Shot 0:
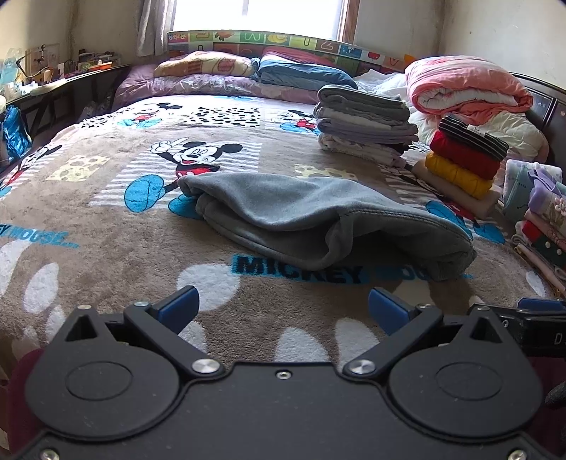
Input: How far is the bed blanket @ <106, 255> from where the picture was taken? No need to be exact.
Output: About 285 mm
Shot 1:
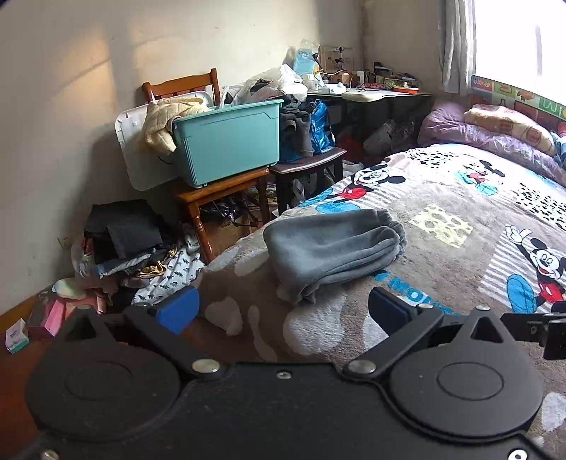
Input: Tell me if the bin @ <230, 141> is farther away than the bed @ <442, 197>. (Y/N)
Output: Y
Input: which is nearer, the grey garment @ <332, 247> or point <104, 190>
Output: The grey garment @ <332, 247>
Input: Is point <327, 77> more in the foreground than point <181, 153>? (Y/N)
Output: N
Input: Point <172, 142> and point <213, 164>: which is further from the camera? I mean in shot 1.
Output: Point <213, 164>
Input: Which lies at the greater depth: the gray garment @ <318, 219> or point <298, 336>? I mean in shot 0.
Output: The gray garment @ <318, 219>
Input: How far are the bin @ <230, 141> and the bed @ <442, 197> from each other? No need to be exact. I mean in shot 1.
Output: About 774 mm
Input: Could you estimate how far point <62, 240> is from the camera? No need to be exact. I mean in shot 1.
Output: About 984 mm
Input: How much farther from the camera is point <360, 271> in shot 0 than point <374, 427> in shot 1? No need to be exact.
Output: 291 mm
